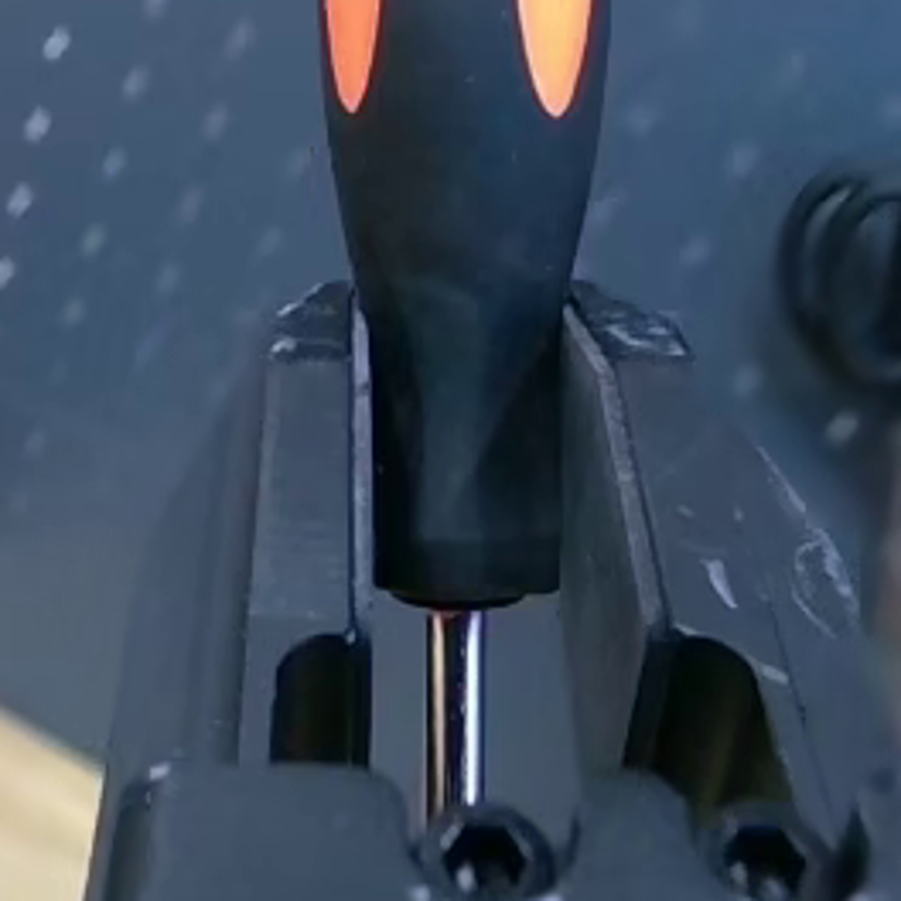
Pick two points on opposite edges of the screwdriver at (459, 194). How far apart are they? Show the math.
Actual size: about 2.2 cm
Edge pixels: (339, 194), (585, 194)
Size in pixels = 585 - 339 = 246 px
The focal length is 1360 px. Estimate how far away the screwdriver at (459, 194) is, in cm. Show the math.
Distance from the camera = focal length * actual size / size in pixels = 1360 * 2.2 / 246 = 12.2 cm
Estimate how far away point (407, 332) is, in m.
0.117
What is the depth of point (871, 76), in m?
0.285
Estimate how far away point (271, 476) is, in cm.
9.5
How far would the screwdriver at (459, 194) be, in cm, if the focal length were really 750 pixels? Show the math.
Distance from the camera = focal length * actual size / size in pixels = 750 * 2.2 / 246 = 6.7 cm
